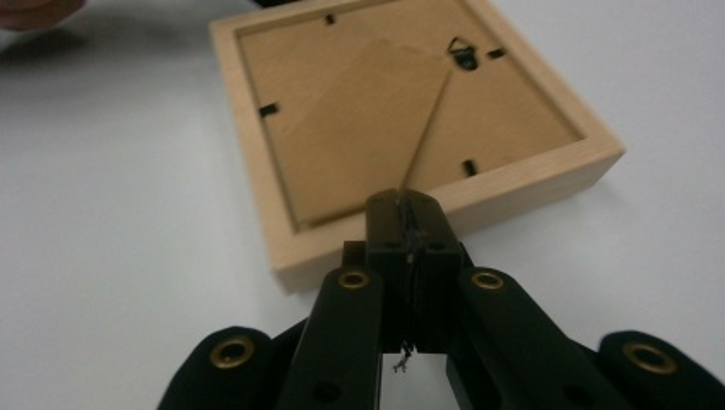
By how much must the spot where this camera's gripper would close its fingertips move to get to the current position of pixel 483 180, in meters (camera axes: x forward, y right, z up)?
(0.008, 0.031, 0.014)

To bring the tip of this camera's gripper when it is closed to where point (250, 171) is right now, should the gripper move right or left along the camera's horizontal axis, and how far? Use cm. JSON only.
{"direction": "left", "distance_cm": 4.5}

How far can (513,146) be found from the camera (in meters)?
0.129

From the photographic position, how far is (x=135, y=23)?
20.9 centimetres

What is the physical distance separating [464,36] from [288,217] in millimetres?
110

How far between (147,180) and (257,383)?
5.23 inches

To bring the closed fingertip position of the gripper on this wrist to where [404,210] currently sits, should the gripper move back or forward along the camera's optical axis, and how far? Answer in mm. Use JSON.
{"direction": "back", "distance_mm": 23}

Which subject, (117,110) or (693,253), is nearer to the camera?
(693,253)

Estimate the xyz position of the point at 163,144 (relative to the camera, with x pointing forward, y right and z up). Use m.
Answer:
(0.165, -0.088, 0.027)

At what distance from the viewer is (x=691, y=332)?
0.123m

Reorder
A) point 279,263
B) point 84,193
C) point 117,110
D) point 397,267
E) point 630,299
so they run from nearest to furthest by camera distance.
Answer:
point 397,267
point 279,263
point 630,299
point 84,193
point 117,110

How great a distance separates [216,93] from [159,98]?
0.089 feet

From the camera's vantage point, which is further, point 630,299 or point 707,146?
point 707,146

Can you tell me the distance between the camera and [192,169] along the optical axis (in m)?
0.157

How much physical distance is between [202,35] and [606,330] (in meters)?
0.231

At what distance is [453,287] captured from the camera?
73mm

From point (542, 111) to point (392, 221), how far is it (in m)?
0.086

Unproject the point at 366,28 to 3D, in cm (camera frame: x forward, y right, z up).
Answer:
(16.2, 0.2, 7.7)

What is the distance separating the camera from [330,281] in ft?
0.232

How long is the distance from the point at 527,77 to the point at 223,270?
136 mm

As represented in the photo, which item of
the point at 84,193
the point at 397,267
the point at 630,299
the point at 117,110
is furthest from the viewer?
the point at 117,110

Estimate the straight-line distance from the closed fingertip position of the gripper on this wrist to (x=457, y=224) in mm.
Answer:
28

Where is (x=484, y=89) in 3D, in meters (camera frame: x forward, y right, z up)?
(0.142, 0.047, 0.044)

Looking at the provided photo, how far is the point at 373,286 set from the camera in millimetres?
69

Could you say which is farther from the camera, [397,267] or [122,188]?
[122,188]

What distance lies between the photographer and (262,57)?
153 millimetres

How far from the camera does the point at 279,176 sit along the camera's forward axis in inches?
4.81
